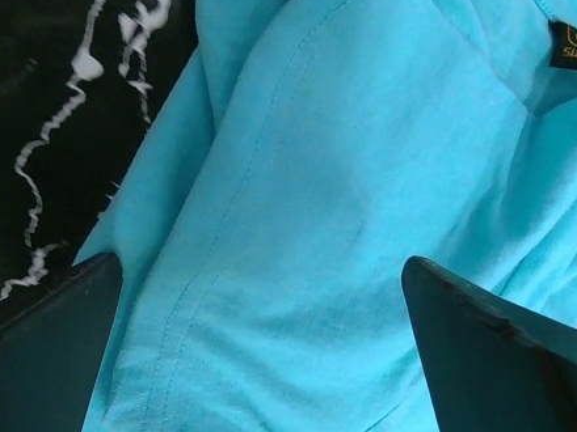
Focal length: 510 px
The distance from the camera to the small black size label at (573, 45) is 19.7 centimeters.
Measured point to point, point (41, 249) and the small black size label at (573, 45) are 20.1 centimeters apart.
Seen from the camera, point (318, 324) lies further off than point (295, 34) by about 2.7 centimeters.
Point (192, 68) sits 14.4 centimeters from the camera.
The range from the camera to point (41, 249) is 14.1 centimeters.
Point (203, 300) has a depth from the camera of 15.7 centimeters.
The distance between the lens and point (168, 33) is 14.0 centimeters.
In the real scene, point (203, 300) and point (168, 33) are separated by 7.9 centimeters, point to point.
